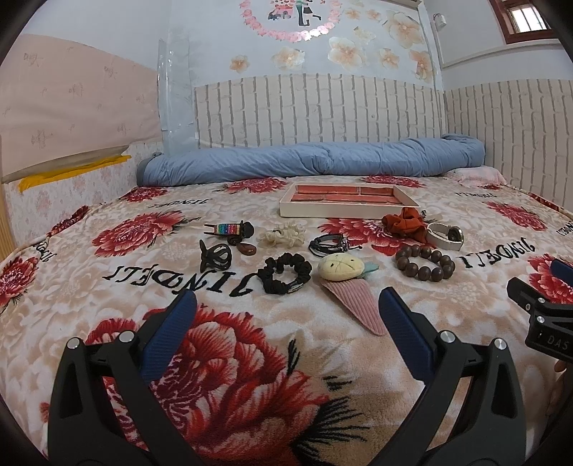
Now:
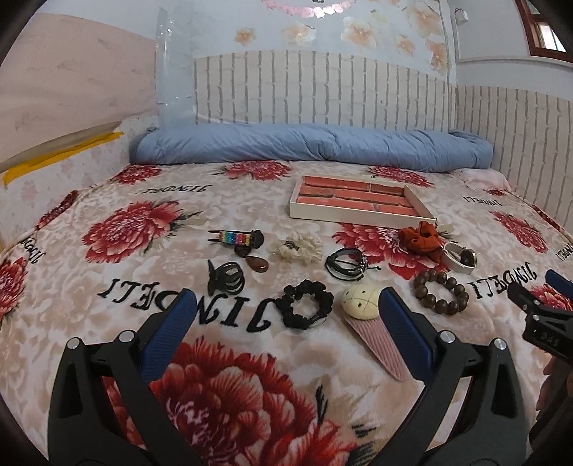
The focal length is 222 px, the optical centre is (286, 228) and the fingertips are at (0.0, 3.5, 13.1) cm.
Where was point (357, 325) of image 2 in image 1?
[333, 286]
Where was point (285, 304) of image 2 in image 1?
[266, 273]
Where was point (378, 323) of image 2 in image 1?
[352, 283]
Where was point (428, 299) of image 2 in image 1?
[410, 268]
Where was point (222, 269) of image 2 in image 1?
[212, 249]
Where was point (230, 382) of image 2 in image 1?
[207, 334]
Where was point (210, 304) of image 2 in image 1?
[200, 278]
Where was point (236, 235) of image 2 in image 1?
[228, 226]
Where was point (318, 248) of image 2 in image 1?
[301, 233]
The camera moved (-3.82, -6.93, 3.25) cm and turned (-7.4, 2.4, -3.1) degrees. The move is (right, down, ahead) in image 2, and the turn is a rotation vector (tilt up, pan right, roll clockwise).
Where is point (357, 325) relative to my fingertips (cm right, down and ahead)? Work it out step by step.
Match in image 1: (333, 286)
Lens distortion: too large to triangulate
Estimated depth ≈ 21.6 cm
Right of the camera ≈ 7.7 cm
Down from the camera ≈ 10.5 cm
From the fingertips = (right, down, depth) - fingertips = (7.7, 10.5, 21.6) - (0.0, 3.5, 13.1) = (7.7, 7.0, 8.5) cm
Between the fingers? no
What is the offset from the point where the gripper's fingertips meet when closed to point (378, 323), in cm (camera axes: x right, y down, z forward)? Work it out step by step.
Match in image 1: (352, 283)
Lens distortion: too large to triangulate
Estimated depth ≈ 21.0 cm
Right of the camera ≈ 10.0 cm
Down from the camera ≈ 10.3 cm
From the fingertips = (right, down, depth) - fingertips = (10.0, 10.3, 21.0) - (0.0, 3.5, 13.1) = (10.0, 6.8, 7.9) cm
Between the fingers? no
